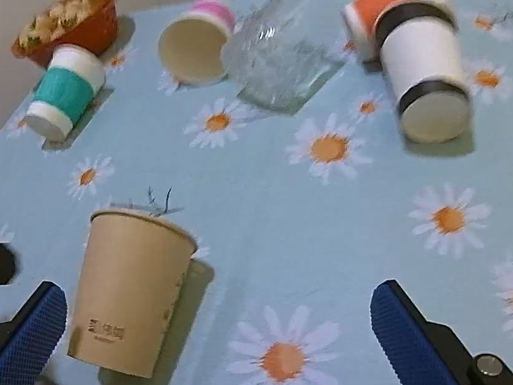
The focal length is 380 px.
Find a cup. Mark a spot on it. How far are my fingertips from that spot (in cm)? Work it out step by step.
Where the fingertips would meet: at (218, 287), depth ~ 12.9 cm
Cup: at (135, 260), depth ~ 19.8 cm
Ahead = object depth - fingertip depth = 19.8 - 12.9 = 6.9 cm
Right of the fingertips ~ -4.4 cm
Down from the fingertips ~ 0.6 cm
Straight-line distance = sqrt(ahead**2 + right**2 + down**2) = sqrt(6.9**2 + (-4.4)**2 + 0.6**2) = 8.2 cm
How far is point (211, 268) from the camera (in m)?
0.25
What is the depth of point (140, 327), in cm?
19.1
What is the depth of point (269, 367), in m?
0.19
